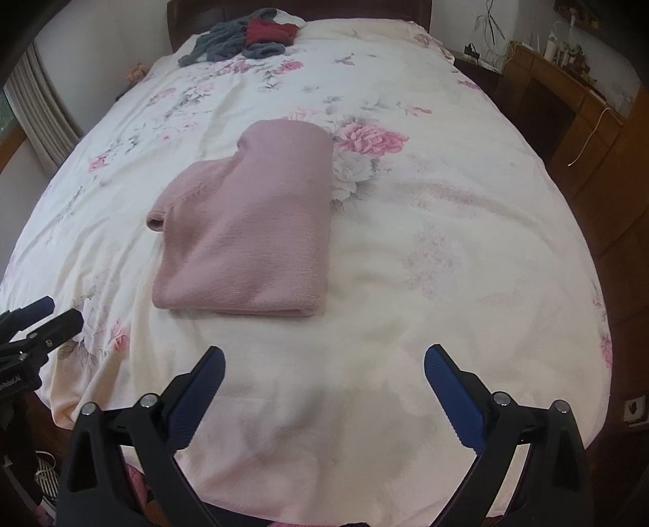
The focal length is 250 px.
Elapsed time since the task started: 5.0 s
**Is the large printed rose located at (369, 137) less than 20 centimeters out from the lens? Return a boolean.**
false

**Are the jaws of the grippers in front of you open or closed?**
They are open.

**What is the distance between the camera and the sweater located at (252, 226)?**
Depth: 23.8 centimeters.

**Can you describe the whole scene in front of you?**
I see a bed covered with a pale floral sheet, with a folded pink cloth item lying on it and some dark and red fabric near the headboard. Black gripper jaws with blue pads reach in from the bottom, and part of another black arm shows at the left. Wooden furniture stands along the right side and a curtain hangs at the left.

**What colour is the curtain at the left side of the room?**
The curtain is a greyish beige.

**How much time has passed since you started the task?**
5.0 s have passed since I started the task.

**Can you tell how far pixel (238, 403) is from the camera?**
Approximately 22.0 centimeters.

